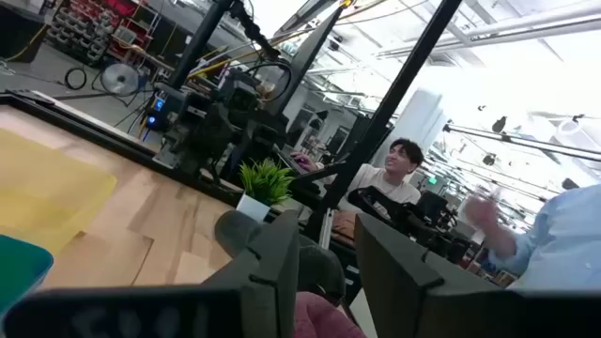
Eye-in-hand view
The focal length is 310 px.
Relative to the camera, the point at column 175, row 165 sits at a depth of 540 mm.
The real-world distance between the point at column 175, row 165 and the point at column 226, row 251 is approximately 201 mm.
The actual distance between the point at column 82, row 241 and the point at column 55, row 260 is close to 36 mm.
Between the point at column 118, row 279 and the point at column 226, row 251, the one that comes first in depth is the point at column 118, row 279.
Of the two, the point at column 115, row 265 and the point at column 238, row 128, the one nearest the camera is the point at column 115, row 265.
The actual distance between the point at column 118, row 279 and the point at column 238, row 128 is close to 307 mm.
